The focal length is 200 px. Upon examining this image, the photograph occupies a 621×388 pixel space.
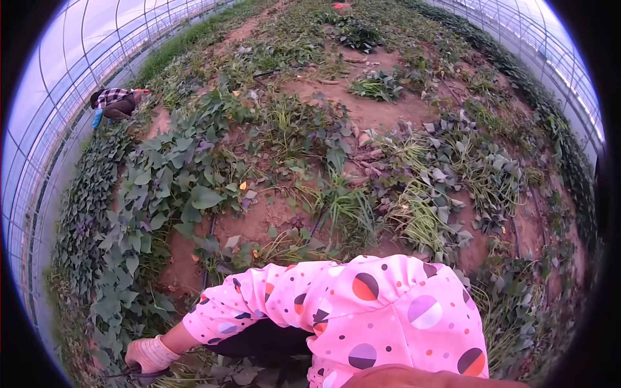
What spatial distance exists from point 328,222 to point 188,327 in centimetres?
67.4

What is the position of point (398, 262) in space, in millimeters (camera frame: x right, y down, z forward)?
(85, 66, 163)

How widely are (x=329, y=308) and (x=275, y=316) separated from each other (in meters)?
0.124

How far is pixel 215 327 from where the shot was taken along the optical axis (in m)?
0.247

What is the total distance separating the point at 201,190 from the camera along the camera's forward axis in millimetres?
742

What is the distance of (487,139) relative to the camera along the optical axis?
2.934 feet

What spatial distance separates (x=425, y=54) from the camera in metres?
1.623

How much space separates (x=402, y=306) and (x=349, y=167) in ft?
3.164

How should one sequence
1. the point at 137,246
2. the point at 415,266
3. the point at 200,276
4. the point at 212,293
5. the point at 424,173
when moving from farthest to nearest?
the point at 424,173 → the point at 200,276 → the point at 137,246 → the point at 212,293 → the point at 415,266

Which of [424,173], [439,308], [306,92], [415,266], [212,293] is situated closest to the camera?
[439,308]

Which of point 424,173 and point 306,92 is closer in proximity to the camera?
point 424,173

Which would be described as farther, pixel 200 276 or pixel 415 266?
pixel 200 276

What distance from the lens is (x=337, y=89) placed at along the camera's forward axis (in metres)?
1.440

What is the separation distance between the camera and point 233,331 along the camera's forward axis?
0.262 meters

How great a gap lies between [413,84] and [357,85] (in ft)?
1.713

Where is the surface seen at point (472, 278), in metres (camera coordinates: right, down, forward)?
(0.776, 0.406, 0.616)

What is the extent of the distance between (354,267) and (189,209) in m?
0.781

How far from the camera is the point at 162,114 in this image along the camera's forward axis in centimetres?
162.7

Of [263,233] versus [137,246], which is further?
[263,233]

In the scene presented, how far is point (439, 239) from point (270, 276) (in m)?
0.829

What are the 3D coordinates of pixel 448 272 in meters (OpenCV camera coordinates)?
(0.144, 0.082, 0.151)

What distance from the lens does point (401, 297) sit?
0.463 feet

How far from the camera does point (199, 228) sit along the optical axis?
87.3 centimetres
